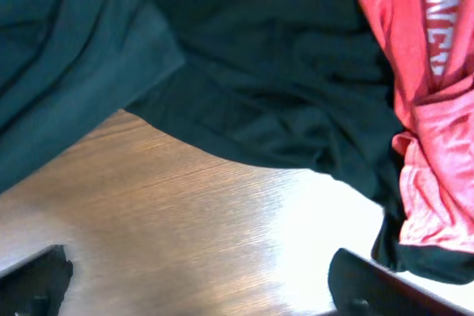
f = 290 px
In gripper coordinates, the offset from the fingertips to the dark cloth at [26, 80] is 199 mm to the left, 17 mm up and 259 mm forward.
